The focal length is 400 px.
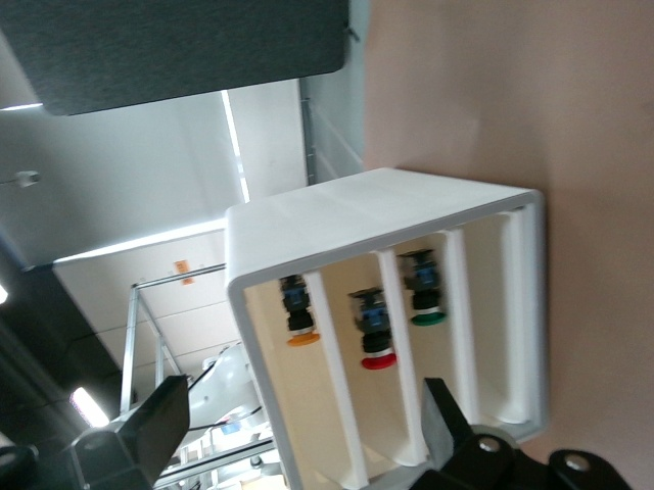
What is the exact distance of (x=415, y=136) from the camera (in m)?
0.580

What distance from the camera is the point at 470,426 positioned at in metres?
0.117

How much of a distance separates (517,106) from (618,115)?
4.09 inches

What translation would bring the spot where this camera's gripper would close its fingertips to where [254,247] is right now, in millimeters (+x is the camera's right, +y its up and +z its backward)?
(-59, 64, -204)

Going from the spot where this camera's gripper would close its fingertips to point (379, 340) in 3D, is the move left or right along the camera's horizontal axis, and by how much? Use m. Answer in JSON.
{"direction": "right", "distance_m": 0.060}

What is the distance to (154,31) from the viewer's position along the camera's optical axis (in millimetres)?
2281

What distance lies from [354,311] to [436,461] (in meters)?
0.273

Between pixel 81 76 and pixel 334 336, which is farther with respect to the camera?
pixel 81 76

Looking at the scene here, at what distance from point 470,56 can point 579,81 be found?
14.4 cm

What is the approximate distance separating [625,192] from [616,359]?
0.144 m

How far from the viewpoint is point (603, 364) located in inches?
13.65

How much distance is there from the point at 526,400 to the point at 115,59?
2.697m

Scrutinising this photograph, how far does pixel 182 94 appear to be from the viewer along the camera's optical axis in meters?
2.543

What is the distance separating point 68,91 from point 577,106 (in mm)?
2774

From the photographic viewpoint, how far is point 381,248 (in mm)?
338

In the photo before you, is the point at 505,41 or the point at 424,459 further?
the point at 424,459

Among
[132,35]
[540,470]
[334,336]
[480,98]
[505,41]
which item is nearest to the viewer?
[540,470]

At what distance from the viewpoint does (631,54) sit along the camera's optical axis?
264 mm

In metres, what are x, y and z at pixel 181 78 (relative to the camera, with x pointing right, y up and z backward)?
(-0.938, 1.081, -2.480)

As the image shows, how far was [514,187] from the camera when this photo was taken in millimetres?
403

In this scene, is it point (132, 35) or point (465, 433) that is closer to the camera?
point (465, 433)

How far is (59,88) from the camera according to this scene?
2292 mm

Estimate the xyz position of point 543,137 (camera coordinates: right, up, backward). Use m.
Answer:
(0.190, 0.100, -0.352)

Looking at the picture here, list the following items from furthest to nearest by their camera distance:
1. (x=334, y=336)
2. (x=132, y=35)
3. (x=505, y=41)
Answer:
(x=132, y=35), (x=505, y=41), (x=334, y=336)

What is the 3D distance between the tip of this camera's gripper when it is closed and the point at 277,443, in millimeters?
229

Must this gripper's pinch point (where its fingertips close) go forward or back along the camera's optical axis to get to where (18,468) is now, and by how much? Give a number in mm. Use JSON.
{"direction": "back", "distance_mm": 69}

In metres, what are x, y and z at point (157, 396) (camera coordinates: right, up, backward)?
(-0.058, -0.050, -0.132)
